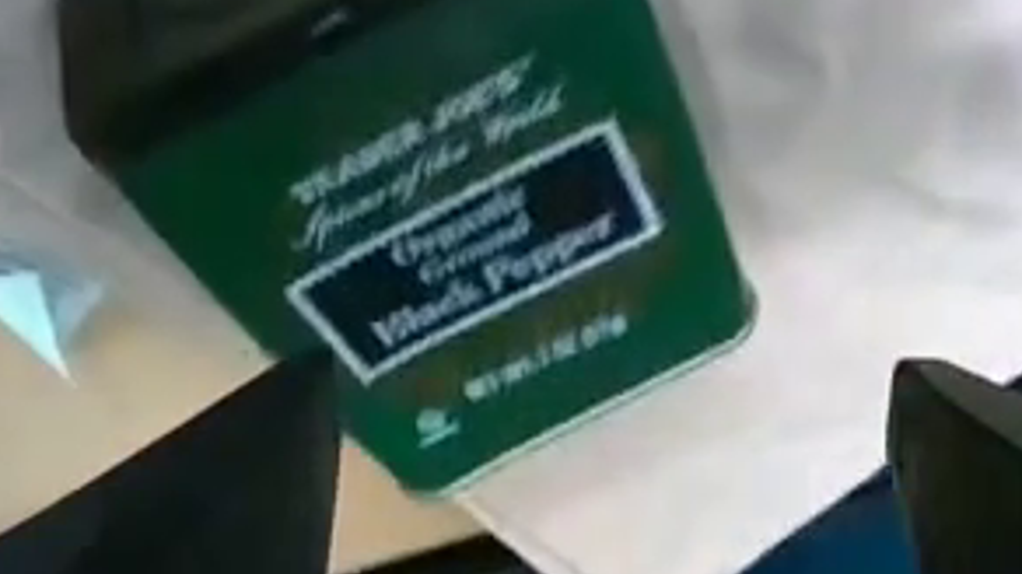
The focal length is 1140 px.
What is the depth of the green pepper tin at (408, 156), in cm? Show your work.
Actual size ≈ 5.8 cm
Edges: (196, 273), (653, 22)
Apparent size = √((653 - 196)² + (273 - 22)²) = 521 px
Distance from the camera = focal length · actual size / apparent size = 1140 · 5.8 / 521 = 12.7 cm
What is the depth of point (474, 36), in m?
0.119
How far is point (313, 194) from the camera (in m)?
0.125
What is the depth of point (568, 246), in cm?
14.0
